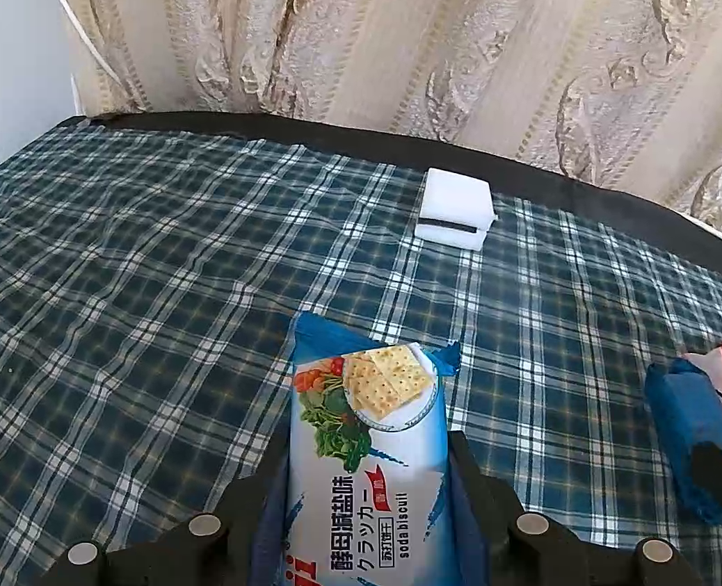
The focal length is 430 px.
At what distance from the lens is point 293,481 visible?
0.096 m

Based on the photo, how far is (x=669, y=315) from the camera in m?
0.249

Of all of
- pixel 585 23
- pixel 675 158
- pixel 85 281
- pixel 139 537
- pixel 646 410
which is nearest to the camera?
pixel 139 537

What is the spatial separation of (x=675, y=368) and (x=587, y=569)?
190 millimetres

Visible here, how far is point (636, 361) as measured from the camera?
0.696 feet

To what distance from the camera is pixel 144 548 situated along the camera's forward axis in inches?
2.58

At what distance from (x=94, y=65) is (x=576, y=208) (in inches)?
19.52

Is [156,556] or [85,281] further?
[85,281]

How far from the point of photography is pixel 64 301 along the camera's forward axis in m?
0.203

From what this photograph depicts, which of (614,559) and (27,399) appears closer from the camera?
(614,559)

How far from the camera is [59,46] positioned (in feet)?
1.041

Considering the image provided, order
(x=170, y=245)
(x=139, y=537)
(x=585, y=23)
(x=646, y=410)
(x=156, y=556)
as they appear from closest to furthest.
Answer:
(x=156, y=556)
(x=139, y=537)
(x=646, y=410)
(x=170, y=245)
(x=585, y=23)

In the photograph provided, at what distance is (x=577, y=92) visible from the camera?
1.027 feet

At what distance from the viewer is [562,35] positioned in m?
0.281

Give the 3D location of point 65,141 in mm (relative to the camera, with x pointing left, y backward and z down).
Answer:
(311, -354, -167)

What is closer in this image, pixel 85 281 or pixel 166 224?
pixel 85 281

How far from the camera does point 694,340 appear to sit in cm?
23.3

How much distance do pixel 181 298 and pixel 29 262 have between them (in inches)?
5.03

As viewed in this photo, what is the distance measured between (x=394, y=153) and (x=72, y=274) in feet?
0.880

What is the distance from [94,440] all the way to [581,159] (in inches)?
16.93

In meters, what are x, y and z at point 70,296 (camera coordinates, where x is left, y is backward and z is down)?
(0.167, -0.206, -0.002)

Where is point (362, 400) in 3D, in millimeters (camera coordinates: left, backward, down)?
(0, -110, 28)

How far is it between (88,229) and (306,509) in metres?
0.255
